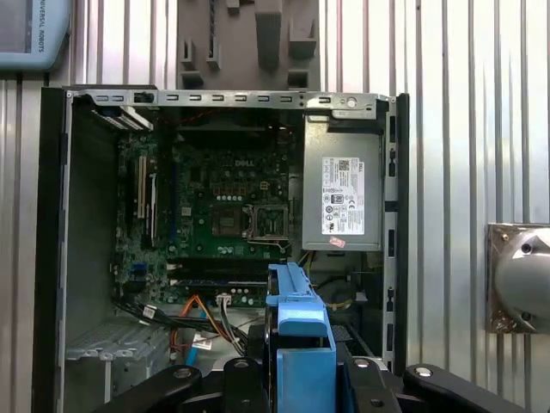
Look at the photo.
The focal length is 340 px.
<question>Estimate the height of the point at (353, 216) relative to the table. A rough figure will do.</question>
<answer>Approx. 16 centimetres</answer>
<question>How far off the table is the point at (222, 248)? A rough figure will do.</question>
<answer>Approx. 2 centimetres</answer>
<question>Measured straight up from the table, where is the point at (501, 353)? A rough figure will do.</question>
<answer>Approx. 0 centimetres</answer>
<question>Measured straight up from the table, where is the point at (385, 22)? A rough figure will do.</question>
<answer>Approx. 0 centimetres</answer>
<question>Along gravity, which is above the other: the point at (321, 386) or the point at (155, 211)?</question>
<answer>The point at (321, 386)</answer>
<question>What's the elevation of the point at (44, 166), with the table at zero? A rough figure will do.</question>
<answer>Approx. 18 centimetres</answer>
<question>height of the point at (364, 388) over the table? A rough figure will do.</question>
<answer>Approx. 40 centimetres</answer>
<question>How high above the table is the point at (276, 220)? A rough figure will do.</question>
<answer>Approx. 3 centimetres</answer>
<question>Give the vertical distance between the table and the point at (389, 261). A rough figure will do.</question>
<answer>Approx. 17 centimetres</answer>
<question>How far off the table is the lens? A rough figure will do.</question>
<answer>Approx. 50 centimetres</answer>
